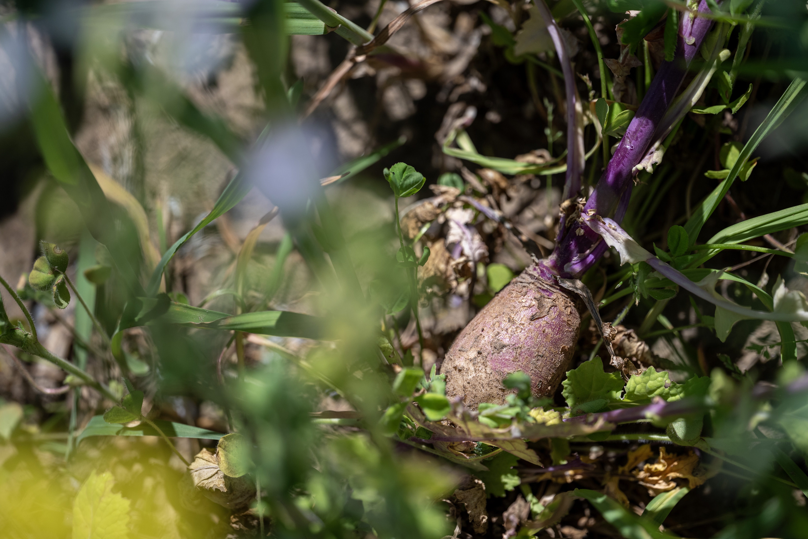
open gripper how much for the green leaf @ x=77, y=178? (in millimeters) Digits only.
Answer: 15
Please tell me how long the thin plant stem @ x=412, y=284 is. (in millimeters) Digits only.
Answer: 89
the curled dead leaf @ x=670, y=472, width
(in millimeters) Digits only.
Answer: 22
